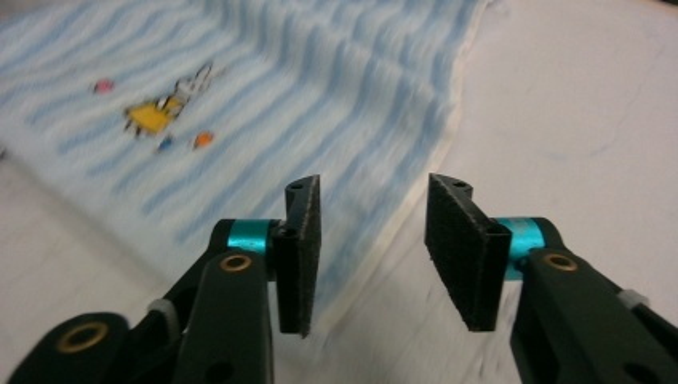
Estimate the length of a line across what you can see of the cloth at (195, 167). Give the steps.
True size ~ 17.9 cm
Edge pixels: (31, 167), (435, 167)
Size in pixels = 435 - 31 = 404 px
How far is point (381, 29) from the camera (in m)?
0.225
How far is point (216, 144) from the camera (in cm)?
16.2
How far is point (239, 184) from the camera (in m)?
0.150
